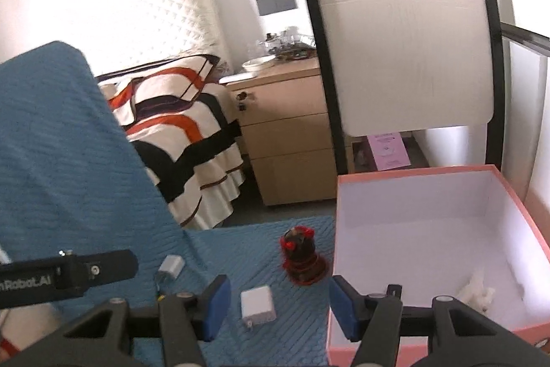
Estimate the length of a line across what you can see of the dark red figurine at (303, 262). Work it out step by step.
Actual size ≈ 10.2 cm
Edges: (290, 229), (312, 284)
Size in pixels = √((312 − 290)² + (284 − 229)²) = 59 px
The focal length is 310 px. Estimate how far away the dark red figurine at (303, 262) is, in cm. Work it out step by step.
Distance from the camera = focal length × actual size / size in pixels = 310 × 10.2 / 59 = 53.6 cm
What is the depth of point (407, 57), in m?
0.438
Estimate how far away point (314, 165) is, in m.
1.218
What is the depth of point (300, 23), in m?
1.251
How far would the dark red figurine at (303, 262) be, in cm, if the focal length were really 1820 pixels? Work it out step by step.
Distance from the camera = focal length × actual size / size in pixels = 1820 × 10.2 / 59 = 314.6 cm
